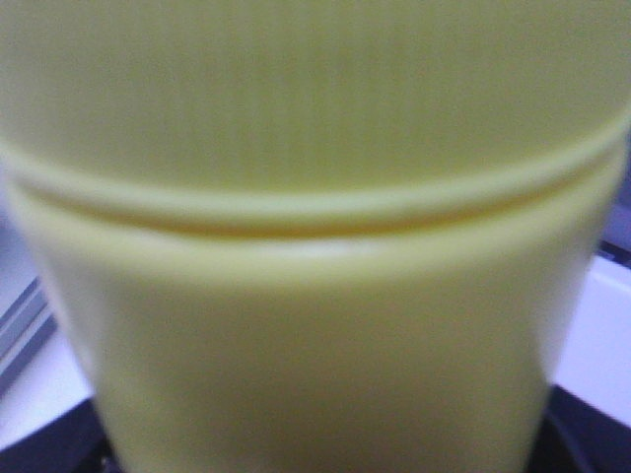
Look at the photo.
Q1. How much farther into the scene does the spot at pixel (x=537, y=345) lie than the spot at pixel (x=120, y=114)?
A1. 27 millimetres

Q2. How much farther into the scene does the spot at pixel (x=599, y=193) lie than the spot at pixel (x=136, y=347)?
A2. 71 millimetres

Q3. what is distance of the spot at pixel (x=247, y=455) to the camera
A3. 62 millimetres

